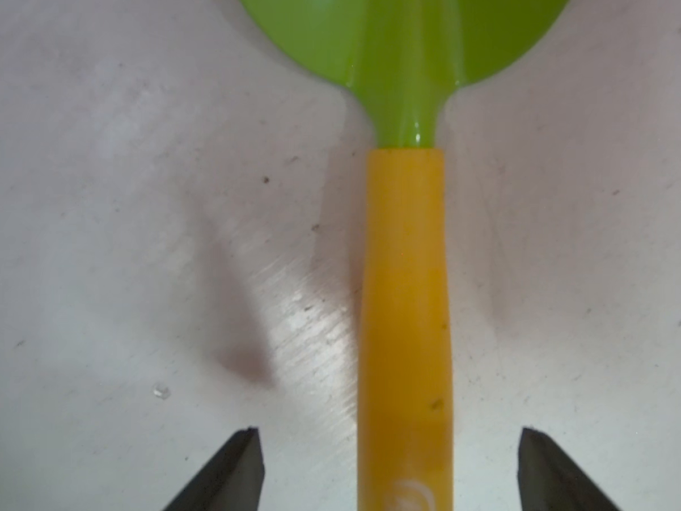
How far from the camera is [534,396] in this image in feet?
0.408

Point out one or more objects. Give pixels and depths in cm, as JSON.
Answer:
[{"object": "shovel", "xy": [403, 316], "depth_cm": 8.1}]

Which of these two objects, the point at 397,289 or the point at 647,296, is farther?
the point at 647,296

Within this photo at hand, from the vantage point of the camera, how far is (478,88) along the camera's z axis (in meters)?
0.084

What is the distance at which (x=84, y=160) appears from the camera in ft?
0.290

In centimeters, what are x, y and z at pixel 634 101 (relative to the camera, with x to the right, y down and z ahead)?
(7.3, -3.6, 8.5)

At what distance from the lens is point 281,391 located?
0.372ft

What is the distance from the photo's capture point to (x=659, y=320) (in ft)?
0.376

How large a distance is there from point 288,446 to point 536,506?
0.233ft

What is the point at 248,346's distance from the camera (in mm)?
108

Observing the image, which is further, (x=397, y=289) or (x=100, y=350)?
(x=100, y=350)

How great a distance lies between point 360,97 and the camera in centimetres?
7.9

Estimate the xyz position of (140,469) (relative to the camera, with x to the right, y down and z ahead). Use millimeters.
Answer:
(-58, 59, 124)

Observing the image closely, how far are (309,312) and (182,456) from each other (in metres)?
0.060

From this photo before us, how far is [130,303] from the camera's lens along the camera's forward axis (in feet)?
0.336

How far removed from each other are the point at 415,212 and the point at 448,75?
2.9cm

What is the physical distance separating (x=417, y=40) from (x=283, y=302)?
2.62 inches
